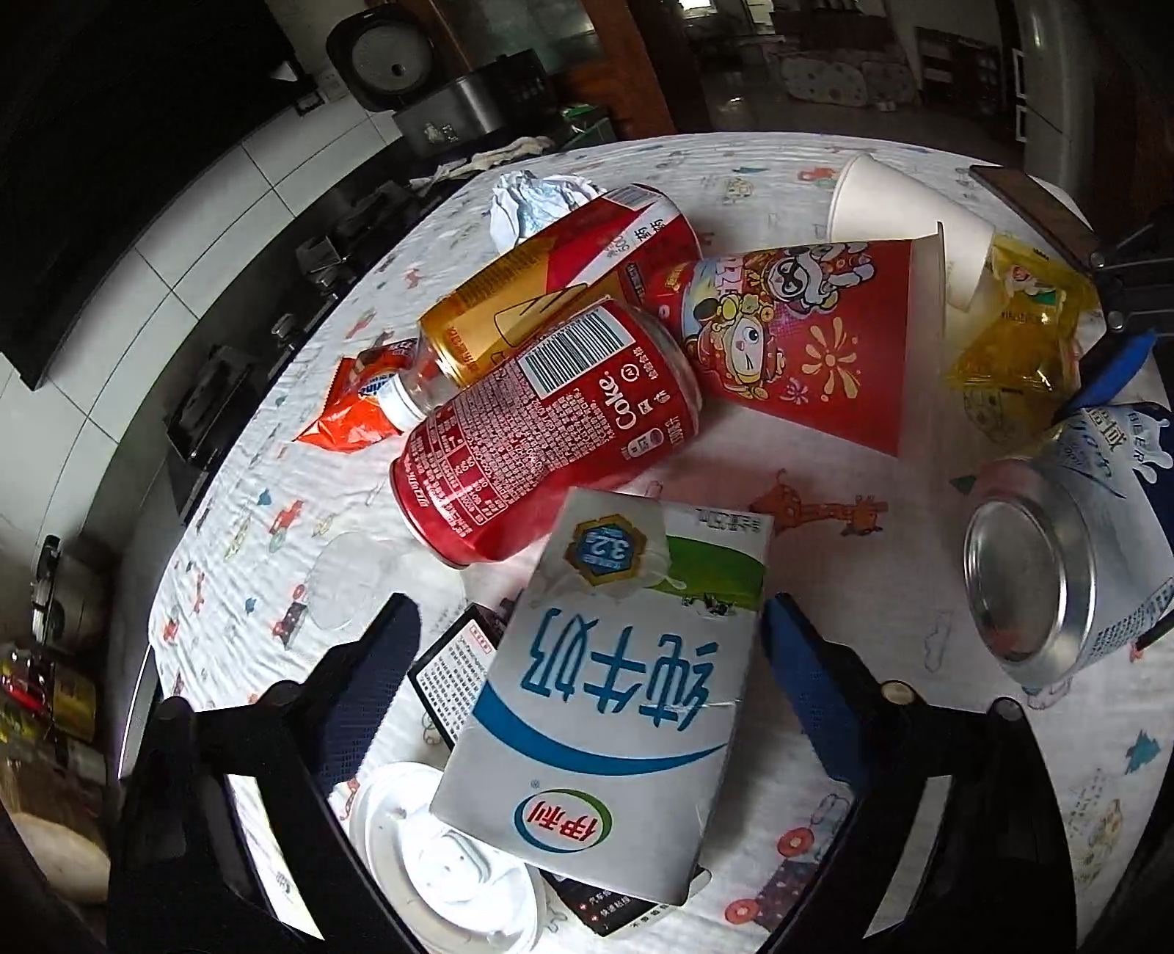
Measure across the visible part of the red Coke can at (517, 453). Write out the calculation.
Physical span ≈ 11.2 cm
Edge pixels: (410, 528), (675, 344)
Span in the image = √((675 − 410)² + (528 − 344)²) = 323 px
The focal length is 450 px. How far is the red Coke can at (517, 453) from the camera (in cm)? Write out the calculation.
Depth = focal length × physical span ÷ span in the image = 450 × 11.2 ÷ 323 = 15.6 cm
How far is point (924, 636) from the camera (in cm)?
11.5
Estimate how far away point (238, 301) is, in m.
0.710
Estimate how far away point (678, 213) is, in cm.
18.9
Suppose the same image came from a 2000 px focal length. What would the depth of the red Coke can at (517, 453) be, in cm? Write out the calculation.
Depth = focal length × physical span ÷ span in the image = 2000 × 11.2 ÷ 323 = 69.3 cm
